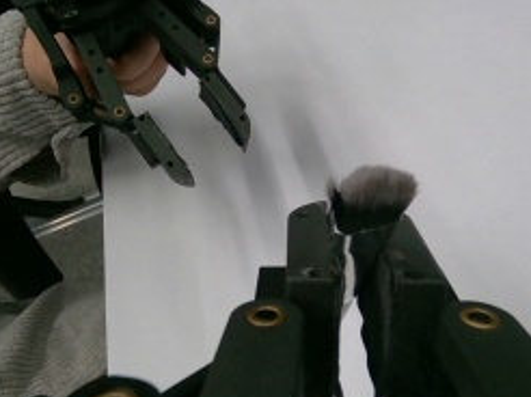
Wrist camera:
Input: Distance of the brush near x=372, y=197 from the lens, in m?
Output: about 0.089m
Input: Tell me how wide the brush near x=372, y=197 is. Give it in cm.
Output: about 1.2cm
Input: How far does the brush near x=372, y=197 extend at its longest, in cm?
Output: about 1.7cm
